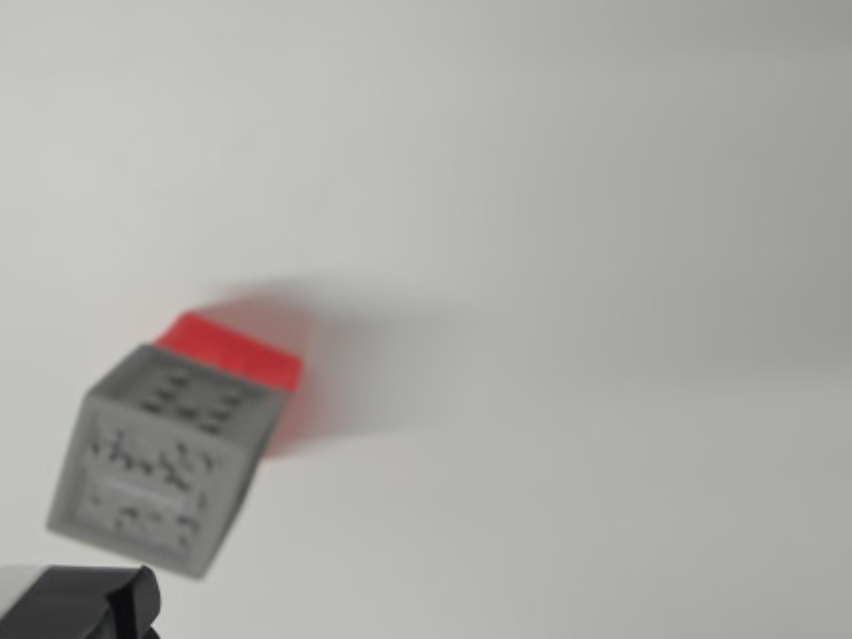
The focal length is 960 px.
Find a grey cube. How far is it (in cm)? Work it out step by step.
Location: (162, 458)
Endpoints: (130, 555), (198, 363)
Size in the image = √((198 - 130)² + (555 - 363)²) = 204 px
Actual size ≈ 7.3 cm
Depth = focal length × actual size / size in the image = 960 × 7.3 / 204 = 34.4 cm
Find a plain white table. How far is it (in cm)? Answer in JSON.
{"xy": [738, 264], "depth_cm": 42.0}
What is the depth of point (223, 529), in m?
0.337
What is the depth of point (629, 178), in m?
0.407
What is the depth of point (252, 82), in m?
0.390
